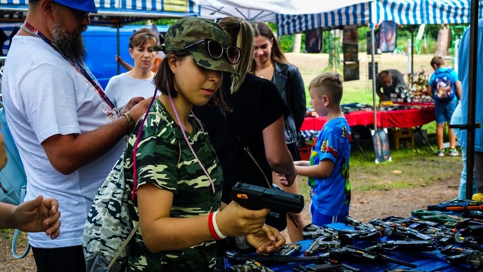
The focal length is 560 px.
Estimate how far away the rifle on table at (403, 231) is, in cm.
301.6
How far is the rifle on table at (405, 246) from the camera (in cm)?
277.5
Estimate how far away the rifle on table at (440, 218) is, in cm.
341.0
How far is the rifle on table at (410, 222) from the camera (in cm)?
326.6
